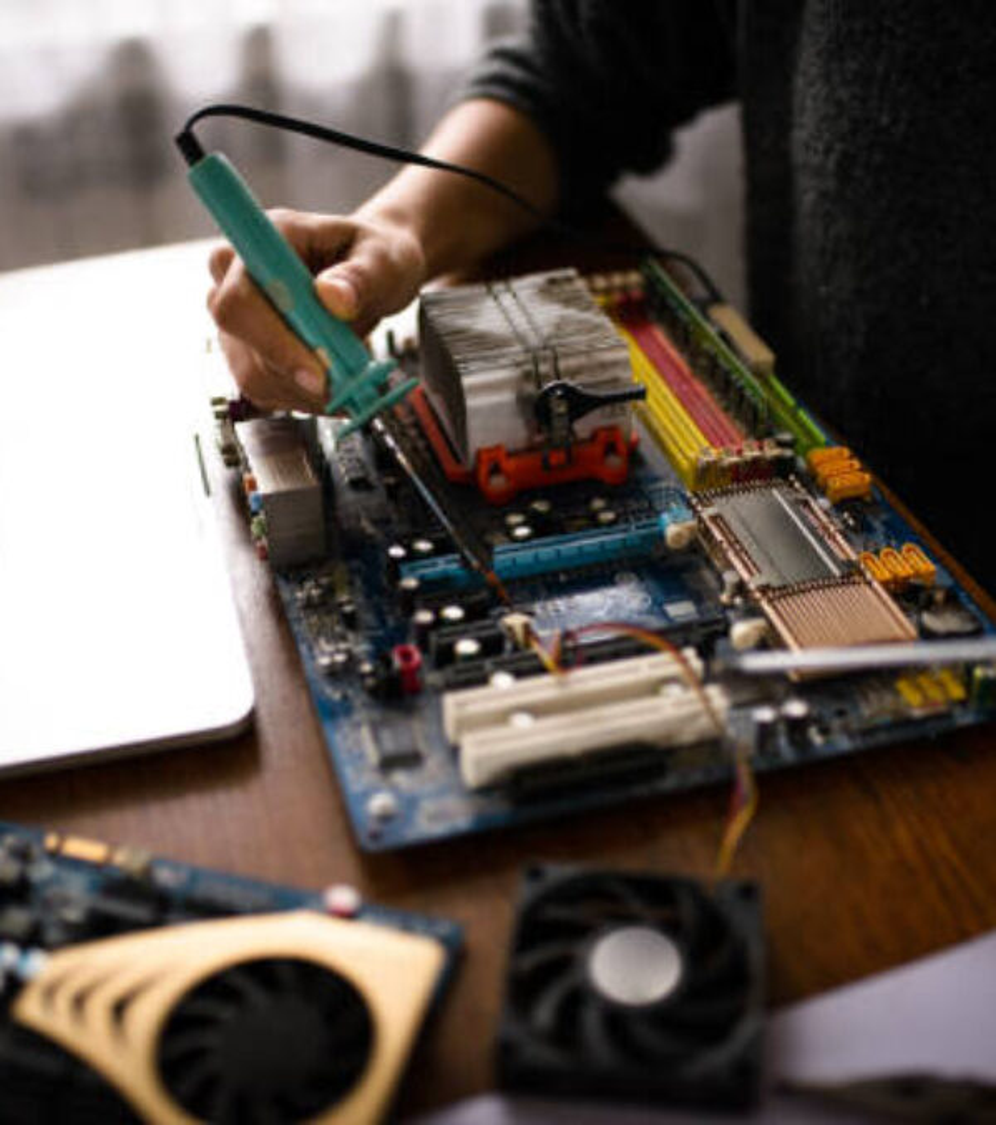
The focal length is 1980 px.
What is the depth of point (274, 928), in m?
0.557
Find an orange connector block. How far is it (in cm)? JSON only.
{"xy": [900, 566], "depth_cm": 66.6}
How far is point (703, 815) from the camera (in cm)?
60.3
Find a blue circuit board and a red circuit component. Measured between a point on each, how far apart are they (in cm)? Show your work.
Blue circuit board: at (566, 599), depth ≈ 67.0 cm
Red circuit component: at (528, 462), depth ≈ 71.4 cm
Difference in the image plane ≈ 5.0 cm
Depth difference = 71.4 - 67.0 = 4.4 cm
Straight-line distance = √(difference in the image plane² + depth difference²) = √(5.0² + 4.4²) = 6.7 cm
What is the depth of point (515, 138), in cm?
92.3
